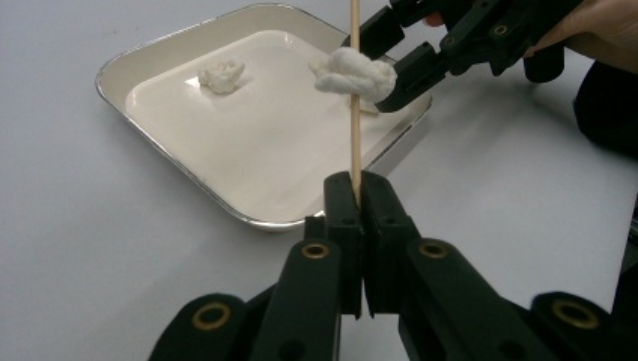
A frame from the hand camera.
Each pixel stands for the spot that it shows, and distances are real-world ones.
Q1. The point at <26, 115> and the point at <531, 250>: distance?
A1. 27.2 cm.

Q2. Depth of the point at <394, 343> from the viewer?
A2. 12.7 cm.

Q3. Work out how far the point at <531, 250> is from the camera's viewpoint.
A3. 16.2 cm.

